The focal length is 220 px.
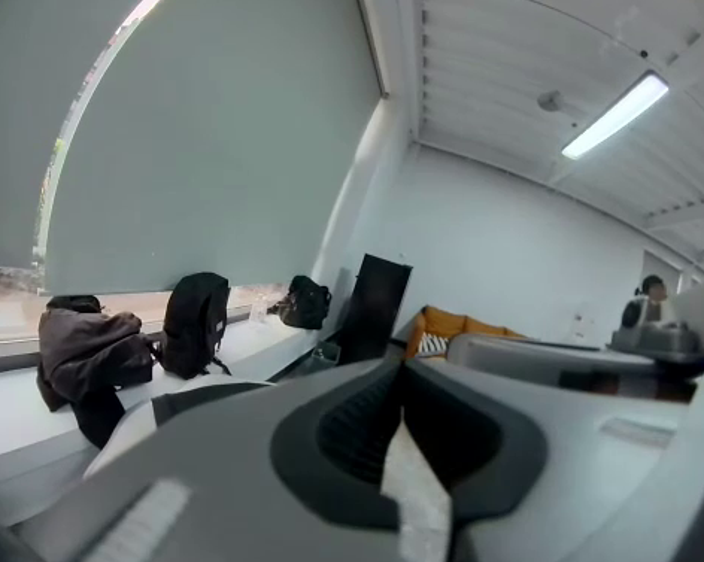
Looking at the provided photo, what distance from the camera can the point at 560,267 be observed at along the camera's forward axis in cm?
213.1

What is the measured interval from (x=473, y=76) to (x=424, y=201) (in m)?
1.537

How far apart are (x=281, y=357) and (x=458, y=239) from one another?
227.2cm

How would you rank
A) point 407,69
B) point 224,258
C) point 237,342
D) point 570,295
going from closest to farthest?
point 224,258 < point 237,342 < point 407,69 < point 570,295

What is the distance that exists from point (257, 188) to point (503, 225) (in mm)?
2700

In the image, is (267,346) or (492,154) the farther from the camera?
(492,154)

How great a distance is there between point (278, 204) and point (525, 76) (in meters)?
2.180

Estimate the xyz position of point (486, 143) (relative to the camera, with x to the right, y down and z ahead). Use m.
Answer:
(1.675, -1.744, 2.180)

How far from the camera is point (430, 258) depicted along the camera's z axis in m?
2.607

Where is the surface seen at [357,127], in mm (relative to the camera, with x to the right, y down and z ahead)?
(-1, -1243, 1582)

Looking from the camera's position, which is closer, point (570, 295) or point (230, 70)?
point (230, 70)

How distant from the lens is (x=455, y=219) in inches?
98.30

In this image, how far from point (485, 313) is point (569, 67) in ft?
8.714

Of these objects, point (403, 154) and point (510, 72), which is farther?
point (403, 154)

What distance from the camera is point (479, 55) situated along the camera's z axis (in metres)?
1.063

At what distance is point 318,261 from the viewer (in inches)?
77.47

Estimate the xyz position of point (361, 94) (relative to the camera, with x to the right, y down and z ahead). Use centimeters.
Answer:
(1.4, -143.2, 139.4)

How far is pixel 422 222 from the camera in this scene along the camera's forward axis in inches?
102.85

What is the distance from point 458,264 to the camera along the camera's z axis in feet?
8.241

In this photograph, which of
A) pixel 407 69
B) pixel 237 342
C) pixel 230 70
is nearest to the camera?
pixel 230 70

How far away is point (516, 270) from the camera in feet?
7.572

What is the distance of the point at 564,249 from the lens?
2099 millimetres

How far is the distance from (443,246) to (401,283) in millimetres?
1206
